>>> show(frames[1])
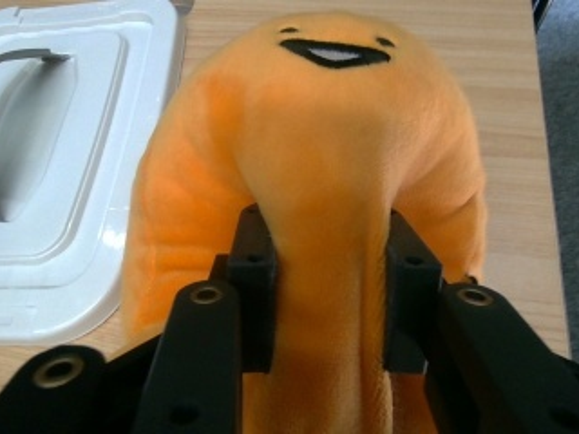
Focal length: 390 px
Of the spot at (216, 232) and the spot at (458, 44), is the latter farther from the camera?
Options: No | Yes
Yes
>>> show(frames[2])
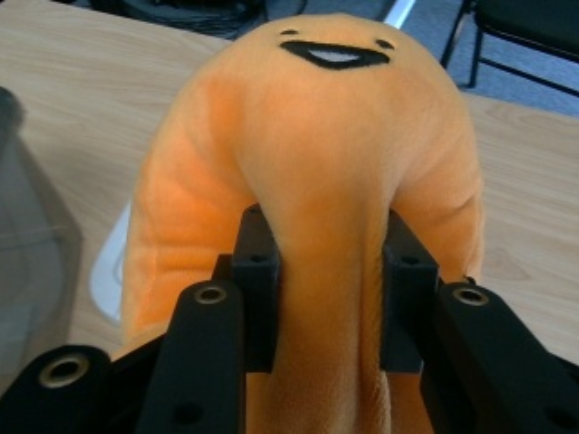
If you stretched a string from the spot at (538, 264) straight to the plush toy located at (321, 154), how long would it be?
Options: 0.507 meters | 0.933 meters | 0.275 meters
0.275 meters
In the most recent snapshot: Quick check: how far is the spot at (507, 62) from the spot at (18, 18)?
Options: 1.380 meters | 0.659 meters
1.380 meters
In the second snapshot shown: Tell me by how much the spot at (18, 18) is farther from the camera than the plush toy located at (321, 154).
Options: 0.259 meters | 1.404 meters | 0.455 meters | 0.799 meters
0.455 meters
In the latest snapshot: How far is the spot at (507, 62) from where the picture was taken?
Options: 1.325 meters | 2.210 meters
1.325 meters
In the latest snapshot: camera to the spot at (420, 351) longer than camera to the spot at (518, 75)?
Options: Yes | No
No
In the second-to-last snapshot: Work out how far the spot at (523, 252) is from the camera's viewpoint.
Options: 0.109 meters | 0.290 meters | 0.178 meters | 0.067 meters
0.178 meters
